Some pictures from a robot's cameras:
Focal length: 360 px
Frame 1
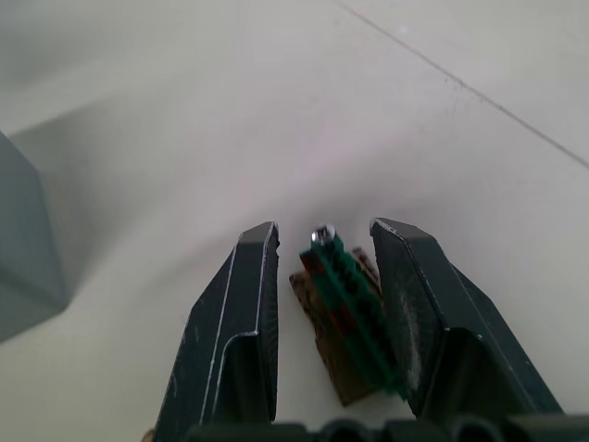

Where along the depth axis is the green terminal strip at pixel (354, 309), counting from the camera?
The z-distance from the camera to the green terminal strip at pixel (354, 309) is 100 millimetres.

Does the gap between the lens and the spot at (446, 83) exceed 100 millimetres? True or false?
True.

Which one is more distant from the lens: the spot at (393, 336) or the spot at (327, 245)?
Checking the spot at (393, 336) against the spot at (327, 245), the farther from the camera turns out to be the spot at (327, 245).

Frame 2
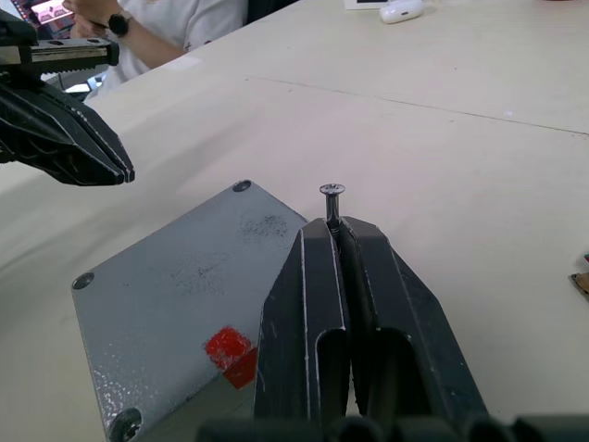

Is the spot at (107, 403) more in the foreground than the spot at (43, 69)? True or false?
True.

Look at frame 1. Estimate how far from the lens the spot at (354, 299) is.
From where the picture was taken, the spot at (354, 299) is about 102 millimetres away.

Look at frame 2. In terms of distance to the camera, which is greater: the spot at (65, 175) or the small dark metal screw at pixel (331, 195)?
Comparing how far the spot at (65, 175) and the small dark metal screw at pixel (331, 195) are from the camera, the farther is the spot at (65, 175).

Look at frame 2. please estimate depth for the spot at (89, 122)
Relative to the camera, the spot at (89, 122) sits at a depth of 153 millimetres.

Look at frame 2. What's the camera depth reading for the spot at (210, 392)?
The spot at (210, 392) lies at roughly 98 millimetres from the camera.

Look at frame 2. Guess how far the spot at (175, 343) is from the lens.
The camera sees the spot at (175, 343) at a depth of 109 millimetres.

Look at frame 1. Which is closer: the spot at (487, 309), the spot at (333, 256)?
Of the spot at (487, 309) and the spot at (333, 256), nearest the camera position is the spot at (487, 309).

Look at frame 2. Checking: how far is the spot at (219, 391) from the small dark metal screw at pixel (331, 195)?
Between the spot at (219, 391) and the small dark metal screw at pixel (331, 195), the distance is 62 millimetres.

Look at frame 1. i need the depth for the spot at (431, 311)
The distance from the camera to the spot at (431, 311) comes out to 63 millimetres.

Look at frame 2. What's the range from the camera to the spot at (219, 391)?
The depth at the spot at (219, 391) is 100 millimetres.

